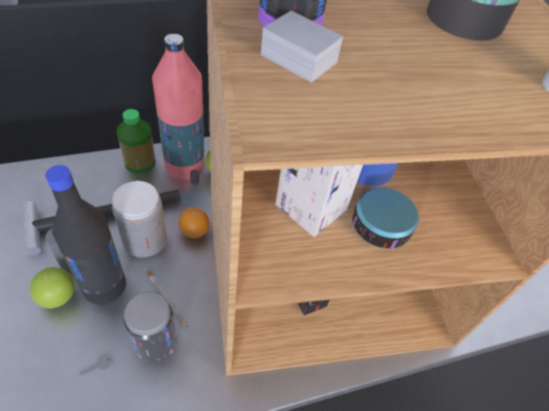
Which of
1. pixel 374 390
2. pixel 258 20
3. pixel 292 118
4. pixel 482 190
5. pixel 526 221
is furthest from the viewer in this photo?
pixel 374 390

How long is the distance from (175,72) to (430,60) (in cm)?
47.4

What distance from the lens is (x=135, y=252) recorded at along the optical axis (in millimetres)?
843

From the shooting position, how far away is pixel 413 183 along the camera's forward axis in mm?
694

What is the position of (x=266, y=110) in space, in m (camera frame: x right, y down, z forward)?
(-0.007, -0.082, 0.390)

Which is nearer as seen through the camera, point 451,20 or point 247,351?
point 451,20

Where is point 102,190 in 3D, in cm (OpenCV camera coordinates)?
(-35.7, -3.1, 95.0)

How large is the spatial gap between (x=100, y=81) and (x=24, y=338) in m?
0.706

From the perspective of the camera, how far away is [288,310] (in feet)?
2.674

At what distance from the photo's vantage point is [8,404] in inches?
27.03

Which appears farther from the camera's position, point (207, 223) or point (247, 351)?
point (207, 223)

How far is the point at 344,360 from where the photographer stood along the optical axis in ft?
2.542

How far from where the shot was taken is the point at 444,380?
142.2 centimetres

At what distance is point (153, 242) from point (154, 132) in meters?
0.638

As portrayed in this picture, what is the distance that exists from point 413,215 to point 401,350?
0.299m

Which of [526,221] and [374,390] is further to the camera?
[374,390]

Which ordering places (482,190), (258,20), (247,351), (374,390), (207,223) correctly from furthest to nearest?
(374,390) → (207,223) → (247,351) → (482,190) → (258,20)

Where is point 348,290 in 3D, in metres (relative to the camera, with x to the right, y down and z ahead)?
(0.093, 0.107, 0.571)

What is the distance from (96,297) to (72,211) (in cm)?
21.3

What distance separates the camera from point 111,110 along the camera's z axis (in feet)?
4.191

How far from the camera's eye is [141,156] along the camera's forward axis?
94.7cm

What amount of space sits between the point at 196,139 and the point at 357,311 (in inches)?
17.88

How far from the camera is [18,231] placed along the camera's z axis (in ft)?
2.857
